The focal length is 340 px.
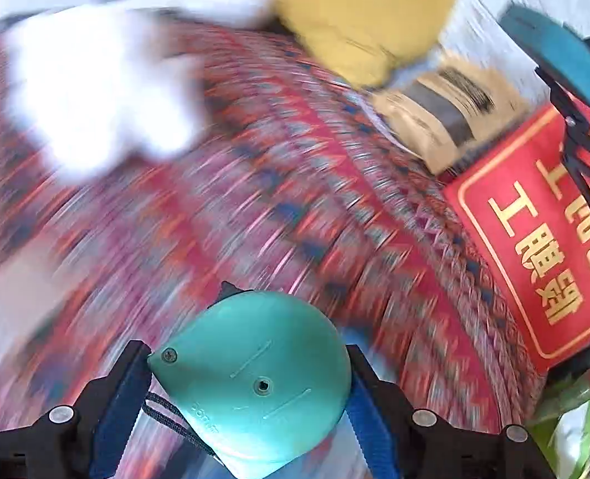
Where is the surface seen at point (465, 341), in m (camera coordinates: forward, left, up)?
(0.312, -0.181, -0.101)

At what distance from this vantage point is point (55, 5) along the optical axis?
362 mm

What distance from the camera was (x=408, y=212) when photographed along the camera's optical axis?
388mm

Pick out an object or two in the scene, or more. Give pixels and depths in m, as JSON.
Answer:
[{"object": "teal teardrop-shaped tape measure", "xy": [257, 382], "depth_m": 0.092}]

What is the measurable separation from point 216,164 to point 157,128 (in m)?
0.08

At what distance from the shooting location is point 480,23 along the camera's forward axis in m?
0.48

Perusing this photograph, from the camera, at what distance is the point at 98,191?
237 mm

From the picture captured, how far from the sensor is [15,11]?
31.9 centimetres

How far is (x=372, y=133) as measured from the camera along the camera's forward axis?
1.532 feet

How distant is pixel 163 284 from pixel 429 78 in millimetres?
502

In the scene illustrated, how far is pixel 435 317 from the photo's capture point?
0.31 metres

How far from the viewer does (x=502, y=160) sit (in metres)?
0.38

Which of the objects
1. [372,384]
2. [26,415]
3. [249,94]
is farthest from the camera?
[249,94]

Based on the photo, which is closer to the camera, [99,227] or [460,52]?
[99,227]

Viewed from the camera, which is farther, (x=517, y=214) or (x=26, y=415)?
(x=517, y=214)

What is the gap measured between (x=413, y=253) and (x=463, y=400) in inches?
6.26

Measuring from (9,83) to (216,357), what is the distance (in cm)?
40.4

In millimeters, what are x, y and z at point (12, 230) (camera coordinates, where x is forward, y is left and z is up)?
(187, 204, 10)
